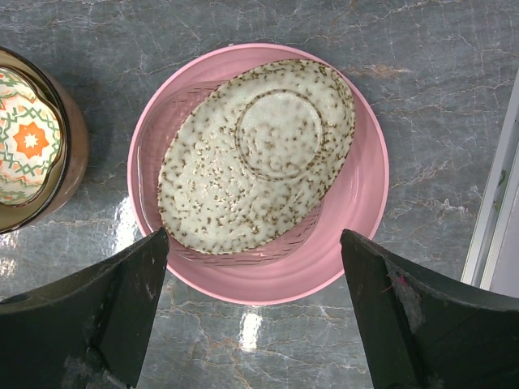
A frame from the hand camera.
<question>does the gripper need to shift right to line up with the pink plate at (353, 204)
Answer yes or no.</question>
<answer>yes</answer>
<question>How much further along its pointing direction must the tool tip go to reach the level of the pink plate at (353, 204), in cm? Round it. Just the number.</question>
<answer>8</answer>
